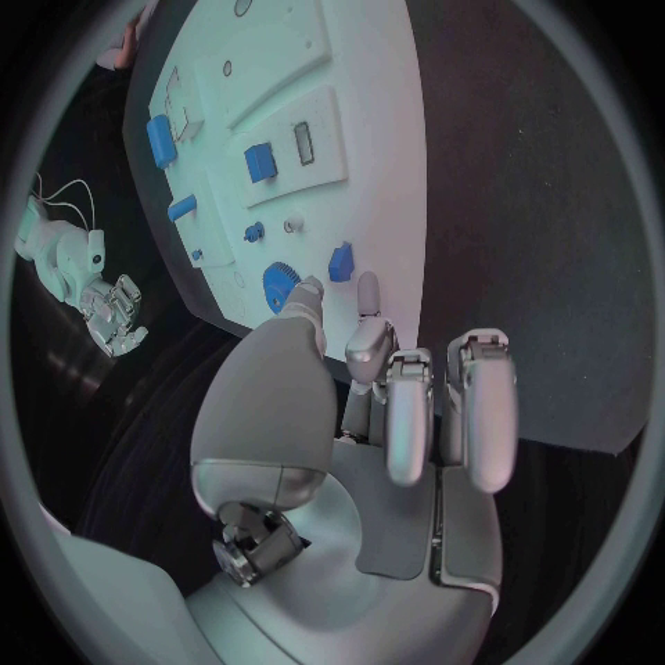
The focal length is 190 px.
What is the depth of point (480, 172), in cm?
8.0
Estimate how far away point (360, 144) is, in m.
0.103
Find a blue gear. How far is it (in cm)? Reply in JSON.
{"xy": [280, 280], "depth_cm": 19.7}
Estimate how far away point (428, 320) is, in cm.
15.7
